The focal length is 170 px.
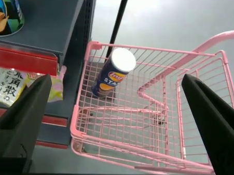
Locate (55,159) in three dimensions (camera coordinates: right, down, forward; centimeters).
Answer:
(-37.7, 44.4, 102.1)

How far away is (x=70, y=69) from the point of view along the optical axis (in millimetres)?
723

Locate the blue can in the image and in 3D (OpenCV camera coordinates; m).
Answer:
[113, 73], at (-0.010, -0.037, 0.460)

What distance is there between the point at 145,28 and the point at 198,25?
63.5 cm

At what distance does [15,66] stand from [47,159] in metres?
0.911

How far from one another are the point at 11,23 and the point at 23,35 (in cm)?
2.5

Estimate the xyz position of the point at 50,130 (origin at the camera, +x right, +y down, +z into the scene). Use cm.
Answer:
(-39.5, 25.6, 97.8)

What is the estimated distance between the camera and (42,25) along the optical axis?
0.282 m

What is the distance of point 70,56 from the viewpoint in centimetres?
74.0

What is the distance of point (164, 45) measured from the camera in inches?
65.94

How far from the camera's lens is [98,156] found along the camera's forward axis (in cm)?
102.8

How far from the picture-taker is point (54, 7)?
0.999 feet

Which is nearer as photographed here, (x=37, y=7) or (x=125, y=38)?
(x=37, y=7)

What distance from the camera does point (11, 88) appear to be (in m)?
0.612

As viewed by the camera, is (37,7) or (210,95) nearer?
(210,95)

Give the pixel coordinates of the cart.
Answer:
(154,50)

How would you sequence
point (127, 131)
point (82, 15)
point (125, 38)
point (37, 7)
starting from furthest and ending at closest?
point (125, 38) > point (127, 131) > point (82, 15) > point (37, 7)

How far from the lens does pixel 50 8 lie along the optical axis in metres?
0.301

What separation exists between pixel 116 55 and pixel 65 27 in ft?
0.570
